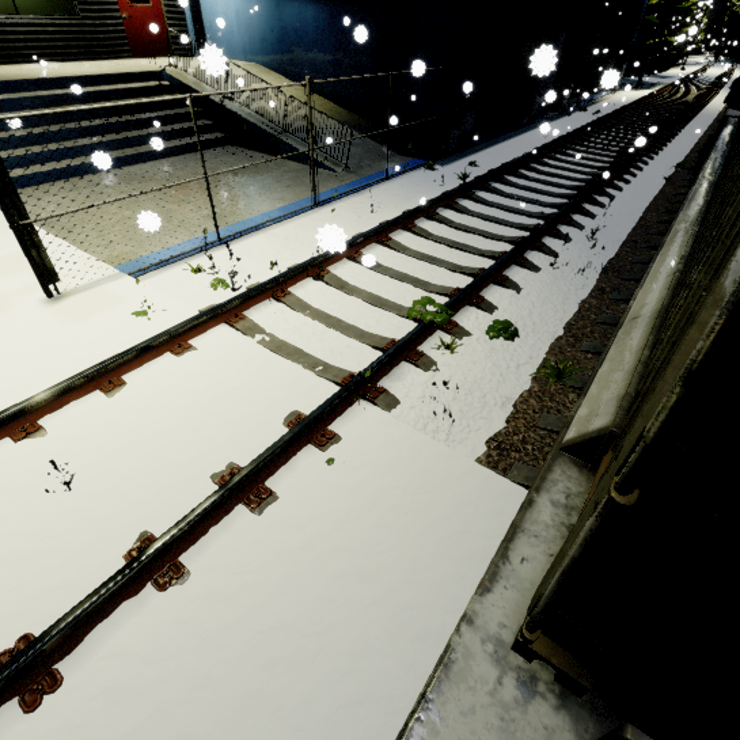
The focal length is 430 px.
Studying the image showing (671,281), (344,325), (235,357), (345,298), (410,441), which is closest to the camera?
(671,281)

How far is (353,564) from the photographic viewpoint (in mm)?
3048

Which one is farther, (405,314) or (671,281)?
(405,314)

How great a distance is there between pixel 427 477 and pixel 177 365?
2856mm

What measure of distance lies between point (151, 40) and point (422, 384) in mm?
16537

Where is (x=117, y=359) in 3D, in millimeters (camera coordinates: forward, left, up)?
(4434, 2510, 109)

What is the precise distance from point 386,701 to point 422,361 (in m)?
3.07

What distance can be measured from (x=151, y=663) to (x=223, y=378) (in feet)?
8.30

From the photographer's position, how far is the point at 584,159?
11.9m

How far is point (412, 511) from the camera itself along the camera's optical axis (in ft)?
11.0

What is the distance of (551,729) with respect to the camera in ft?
3.98

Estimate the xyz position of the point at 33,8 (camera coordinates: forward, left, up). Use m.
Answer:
(11.95, 9.00, 9.69)

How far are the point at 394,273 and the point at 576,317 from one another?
2.63 m

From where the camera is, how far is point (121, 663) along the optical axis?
2.58 meters

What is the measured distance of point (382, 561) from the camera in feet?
10.0

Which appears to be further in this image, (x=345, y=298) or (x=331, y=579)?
(x=345, y=298)

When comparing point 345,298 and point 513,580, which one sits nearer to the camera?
point 513,580

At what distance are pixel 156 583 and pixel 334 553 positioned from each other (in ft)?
3.82

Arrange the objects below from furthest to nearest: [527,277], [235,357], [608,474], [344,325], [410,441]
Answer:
1. [527,277]
2. [344,325]
3. [235,357]
4. [410,441]
5. [608,474]

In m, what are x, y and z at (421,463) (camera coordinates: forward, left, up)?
(3.72, -0.45, -0.80)

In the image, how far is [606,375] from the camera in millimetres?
2276

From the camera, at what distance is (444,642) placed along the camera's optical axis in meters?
2.66

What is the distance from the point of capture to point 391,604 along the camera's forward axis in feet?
9.34
